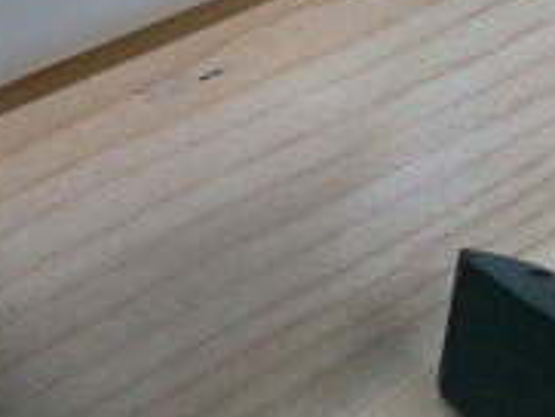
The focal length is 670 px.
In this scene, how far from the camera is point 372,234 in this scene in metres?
0.12

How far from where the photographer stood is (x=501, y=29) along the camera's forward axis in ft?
0.51

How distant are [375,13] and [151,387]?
0.313ft

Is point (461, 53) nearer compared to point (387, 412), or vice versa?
point (387, 412)

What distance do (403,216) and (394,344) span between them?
0.082ft

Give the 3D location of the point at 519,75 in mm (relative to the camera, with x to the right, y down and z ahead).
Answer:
(48, -27, 149)

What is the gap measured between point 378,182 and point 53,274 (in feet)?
0.20

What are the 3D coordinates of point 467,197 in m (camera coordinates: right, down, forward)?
(0.033, -0.002, 0.130)

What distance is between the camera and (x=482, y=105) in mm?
143

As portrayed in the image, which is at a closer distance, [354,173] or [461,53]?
[354,173]

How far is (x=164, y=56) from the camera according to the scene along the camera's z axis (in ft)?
0.45

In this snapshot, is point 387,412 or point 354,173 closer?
point 387,412

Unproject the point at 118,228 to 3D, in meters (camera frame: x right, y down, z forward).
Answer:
(-0.028, 0.003, 0.113)

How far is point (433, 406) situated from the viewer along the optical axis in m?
0.11

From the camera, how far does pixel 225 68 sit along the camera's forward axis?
13.7 cm

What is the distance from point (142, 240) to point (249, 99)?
3.8 cm

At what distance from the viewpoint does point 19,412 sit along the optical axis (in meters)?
0.09

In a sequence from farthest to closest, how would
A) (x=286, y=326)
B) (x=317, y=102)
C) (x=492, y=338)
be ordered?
(x=317, y=102) > (x=286, y=326) > (x=492, y=338)

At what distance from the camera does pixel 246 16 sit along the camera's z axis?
0.15m

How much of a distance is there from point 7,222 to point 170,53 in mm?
50

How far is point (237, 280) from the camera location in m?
0.11

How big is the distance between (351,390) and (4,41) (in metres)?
0.08

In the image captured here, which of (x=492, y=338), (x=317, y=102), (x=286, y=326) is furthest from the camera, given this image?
(x=317, y=102)
